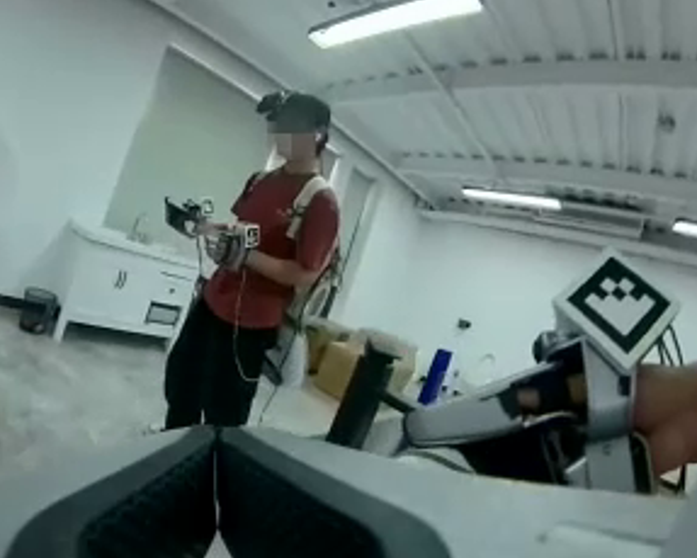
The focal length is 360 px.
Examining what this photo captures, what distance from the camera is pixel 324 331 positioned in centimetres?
390.7

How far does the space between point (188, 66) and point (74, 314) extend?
2.374 metres

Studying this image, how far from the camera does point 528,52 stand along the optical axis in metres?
2.443

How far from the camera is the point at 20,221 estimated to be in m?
1.901

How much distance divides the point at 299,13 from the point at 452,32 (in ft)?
3.844

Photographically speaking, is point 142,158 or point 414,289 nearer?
point 142,158

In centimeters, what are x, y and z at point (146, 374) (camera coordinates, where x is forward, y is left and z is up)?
(222.4, 133.8, -69.9)

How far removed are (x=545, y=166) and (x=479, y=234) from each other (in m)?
1.892

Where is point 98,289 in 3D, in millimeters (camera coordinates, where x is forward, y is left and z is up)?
(2089, 1667, -101)

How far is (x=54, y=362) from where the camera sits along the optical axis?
169.2cm

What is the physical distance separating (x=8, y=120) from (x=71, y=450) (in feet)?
7.537

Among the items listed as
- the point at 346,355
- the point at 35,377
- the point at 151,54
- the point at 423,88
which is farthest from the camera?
the point at 346,355

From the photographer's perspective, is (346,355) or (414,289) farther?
(414,289)

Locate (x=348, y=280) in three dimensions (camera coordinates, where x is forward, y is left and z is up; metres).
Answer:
(5.297, -0.005, -0.018)

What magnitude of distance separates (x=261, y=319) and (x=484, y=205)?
17.563 feet

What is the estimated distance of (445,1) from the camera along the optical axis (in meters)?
1.742

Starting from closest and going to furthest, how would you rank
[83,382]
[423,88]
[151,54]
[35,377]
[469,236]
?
1. [35,377]
2. [83,382]
3. [151,54]
4. [423,88]
5. [469,236]

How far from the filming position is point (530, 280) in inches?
213.88

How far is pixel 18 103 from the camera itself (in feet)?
5.532

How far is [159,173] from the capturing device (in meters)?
2.758

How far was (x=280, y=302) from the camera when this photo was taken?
1254 mm

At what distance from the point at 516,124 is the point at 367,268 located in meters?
2.689

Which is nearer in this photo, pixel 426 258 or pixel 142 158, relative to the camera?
pixel 142 158
